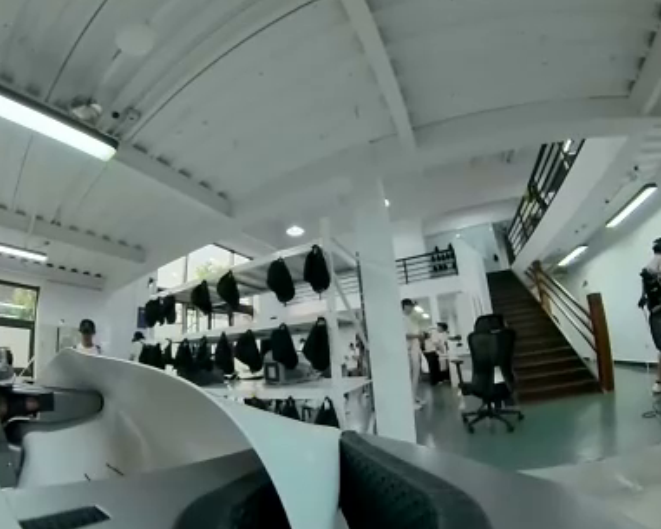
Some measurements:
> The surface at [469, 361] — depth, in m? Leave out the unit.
2.403
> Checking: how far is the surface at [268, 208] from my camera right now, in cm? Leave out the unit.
248.8
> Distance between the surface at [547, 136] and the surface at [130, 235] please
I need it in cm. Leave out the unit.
452.9
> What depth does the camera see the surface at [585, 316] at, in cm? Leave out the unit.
274.5
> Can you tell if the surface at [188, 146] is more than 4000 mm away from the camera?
no
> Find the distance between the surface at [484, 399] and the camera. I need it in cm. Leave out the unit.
201.9
